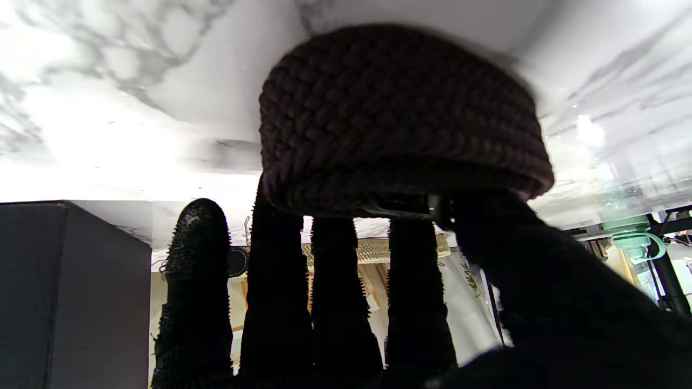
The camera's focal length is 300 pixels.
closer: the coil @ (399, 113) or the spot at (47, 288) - the coil @ (399, 113)
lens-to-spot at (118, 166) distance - 4.6 inches
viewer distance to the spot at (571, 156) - 7.2 inches
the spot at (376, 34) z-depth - 2.5 inches
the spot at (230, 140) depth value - 4.3 inches
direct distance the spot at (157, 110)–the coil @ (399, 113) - 2.8 inches
